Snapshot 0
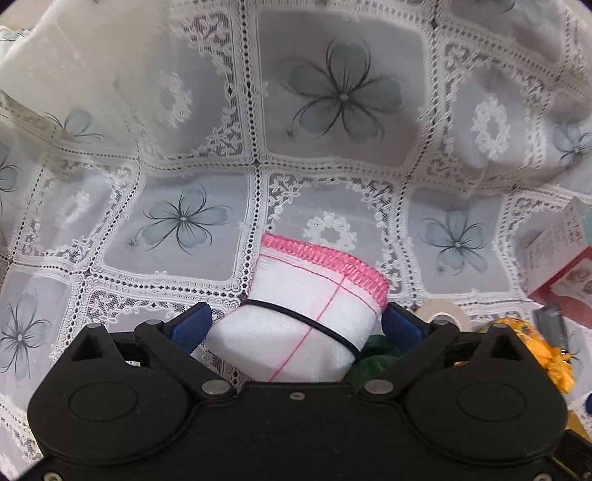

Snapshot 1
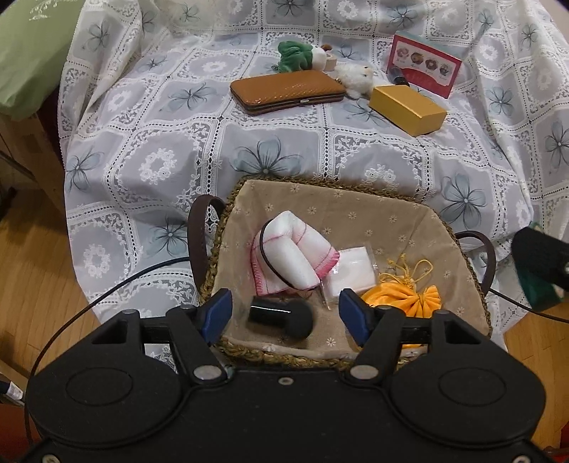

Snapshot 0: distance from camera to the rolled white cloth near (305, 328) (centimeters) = 11
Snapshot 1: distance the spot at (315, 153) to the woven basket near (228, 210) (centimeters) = 11
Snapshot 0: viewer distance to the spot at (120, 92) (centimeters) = 15
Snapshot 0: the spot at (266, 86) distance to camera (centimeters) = 16
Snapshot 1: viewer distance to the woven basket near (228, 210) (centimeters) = 22
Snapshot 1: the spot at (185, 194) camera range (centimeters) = 26
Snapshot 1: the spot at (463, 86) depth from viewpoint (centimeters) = 41
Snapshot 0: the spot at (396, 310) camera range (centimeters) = 12
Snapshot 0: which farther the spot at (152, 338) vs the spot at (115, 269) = spot at (115, 269)
